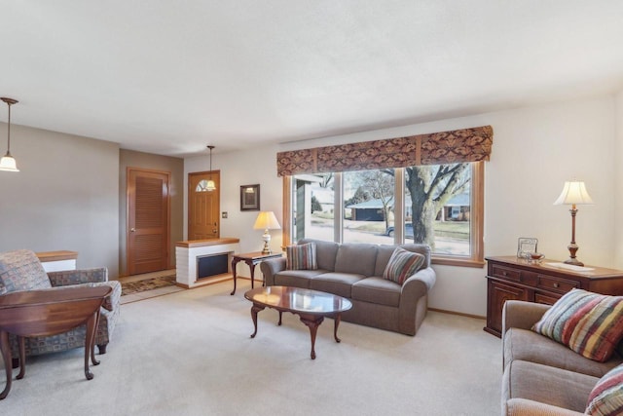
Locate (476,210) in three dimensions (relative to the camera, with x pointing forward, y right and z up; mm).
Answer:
(3678, 2061, -36)

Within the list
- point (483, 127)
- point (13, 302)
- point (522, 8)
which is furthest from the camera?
point (483, 127)

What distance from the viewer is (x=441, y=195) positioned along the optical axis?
3945mm

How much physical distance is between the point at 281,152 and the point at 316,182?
84cm

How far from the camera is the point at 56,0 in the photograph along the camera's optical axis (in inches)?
65.2

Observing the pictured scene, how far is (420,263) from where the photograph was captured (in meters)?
3.45

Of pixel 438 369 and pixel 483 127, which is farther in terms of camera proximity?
pixel 483 127

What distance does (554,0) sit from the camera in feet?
5.39

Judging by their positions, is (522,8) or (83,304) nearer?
(522,8)

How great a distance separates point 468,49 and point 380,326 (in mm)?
2739

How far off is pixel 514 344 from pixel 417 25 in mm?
2120

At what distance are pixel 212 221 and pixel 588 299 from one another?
590cm

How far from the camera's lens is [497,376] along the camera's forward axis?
7.59 ft

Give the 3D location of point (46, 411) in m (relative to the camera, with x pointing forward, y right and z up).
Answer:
(1.90, -1.71, -1.31)

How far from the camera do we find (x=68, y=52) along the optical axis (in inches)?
87.3

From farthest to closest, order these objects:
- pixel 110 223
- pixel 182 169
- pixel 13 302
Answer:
pixel 182 169, pixel 110 223, pixel 13 302

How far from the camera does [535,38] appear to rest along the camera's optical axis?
6.57ft

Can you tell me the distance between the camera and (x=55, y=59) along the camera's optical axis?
7.66ft

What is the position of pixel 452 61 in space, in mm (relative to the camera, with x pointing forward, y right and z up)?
(2326, 1111, 1154)

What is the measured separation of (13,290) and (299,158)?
12.2 ft

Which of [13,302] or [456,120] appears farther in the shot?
[456,120]

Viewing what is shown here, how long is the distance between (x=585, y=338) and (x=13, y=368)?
13.6 ft

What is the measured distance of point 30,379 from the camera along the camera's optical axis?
2.26 meters
